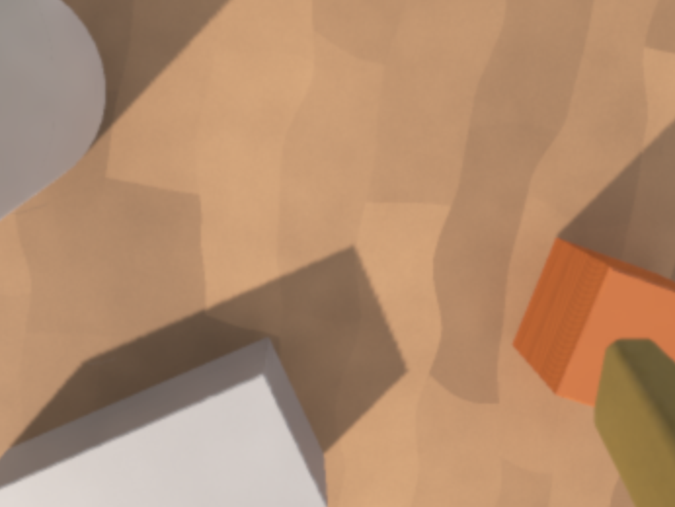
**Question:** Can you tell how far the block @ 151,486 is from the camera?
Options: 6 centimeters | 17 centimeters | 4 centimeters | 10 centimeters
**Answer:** 17 centimeters

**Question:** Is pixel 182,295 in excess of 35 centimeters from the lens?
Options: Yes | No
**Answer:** No

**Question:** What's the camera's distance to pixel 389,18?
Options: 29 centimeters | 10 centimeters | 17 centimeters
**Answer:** 17 centimeters

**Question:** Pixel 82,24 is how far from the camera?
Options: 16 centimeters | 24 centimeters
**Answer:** 16 centimeters

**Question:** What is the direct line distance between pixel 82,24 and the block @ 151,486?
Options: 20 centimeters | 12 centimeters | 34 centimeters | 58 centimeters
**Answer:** 12 centimeters

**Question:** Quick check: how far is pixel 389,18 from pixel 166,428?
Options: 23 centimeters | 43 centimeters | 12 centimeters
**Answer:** 12 centimeters

